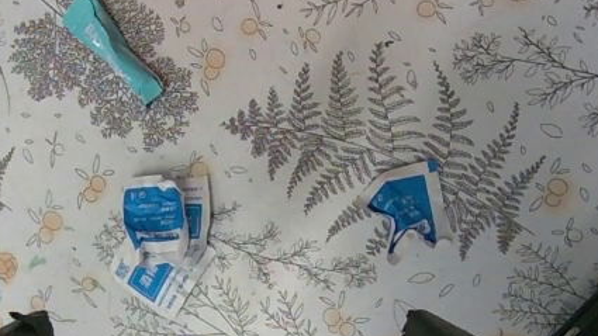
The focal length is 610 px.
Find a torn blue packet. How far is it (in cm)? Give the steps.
Pixel: (401, 194)
Opposite edges: (396, 169), (419, 237)
Size in the image = √((419 − 396)² + (237 − 169)²) = 72 px
Physical size ≈ 3.6 cm
Depth = focal length × physical size ÷ size in the image = 610 × 3.6 ÷ 72 = 30.5 cm
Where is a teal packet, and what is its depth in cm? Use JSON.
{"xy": [90, 23], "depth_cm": 33.4}
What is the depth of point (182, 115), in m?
0.332
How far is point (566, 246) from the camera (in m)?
0.288
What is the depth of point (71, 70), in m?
0.347
